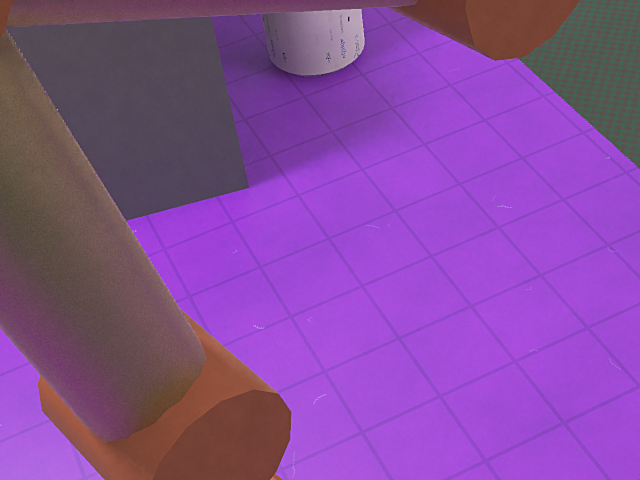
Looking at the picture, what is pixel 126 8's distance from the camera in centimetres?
34.8

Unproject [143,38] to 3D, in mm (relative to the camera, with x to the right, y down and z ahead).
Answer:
(-119, -136, 741)

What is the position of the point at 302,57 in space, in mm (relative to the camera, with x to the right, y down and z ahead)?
(-15, -154, 927)

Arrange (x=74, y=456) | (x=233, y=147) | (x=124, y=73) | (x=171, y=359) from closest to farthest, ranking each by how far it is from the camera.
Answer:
(x=171, y=359), (x=74, y=456), (x=124, y=73), (x=233, y=147)

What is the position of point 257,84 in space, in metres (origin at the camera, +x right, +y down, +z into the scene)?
(-0.054, -0.135, 0.948)

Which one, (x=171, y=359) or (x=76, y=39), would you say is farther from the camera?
(x=76, y=39)

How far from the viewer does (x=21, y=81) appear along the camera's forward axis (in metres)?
0.349

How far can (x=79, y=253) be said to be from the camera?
38.8cm

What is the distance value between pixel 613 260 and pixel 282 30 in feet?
1.116

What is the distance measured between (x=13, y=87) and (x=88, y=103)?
1.408 feet

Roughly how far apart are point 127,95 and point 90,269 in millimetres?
393

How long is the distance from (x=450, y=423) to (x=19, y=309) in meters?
0.350

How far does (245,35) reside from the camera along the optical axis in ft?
3.294

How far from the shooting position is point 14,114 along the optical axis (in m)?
0.345

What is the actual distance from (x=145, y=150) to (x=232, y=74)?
18.5cm

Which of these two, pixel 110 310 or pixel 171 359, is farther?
pixel 171 359

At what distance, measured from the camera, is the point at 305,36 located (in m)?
0.911

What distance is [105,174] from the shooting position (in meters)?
0.809

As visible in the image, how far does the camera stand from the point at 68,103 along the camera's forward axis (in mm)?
760

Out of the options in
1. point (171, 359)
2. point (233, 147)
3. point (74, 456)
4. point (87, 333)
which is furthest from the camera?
point (233, 147)

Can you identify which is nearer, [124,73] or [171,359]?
[171,359]

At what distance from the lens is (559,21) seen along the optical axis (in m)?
0.450

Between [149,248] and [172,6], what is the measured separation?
0.475m
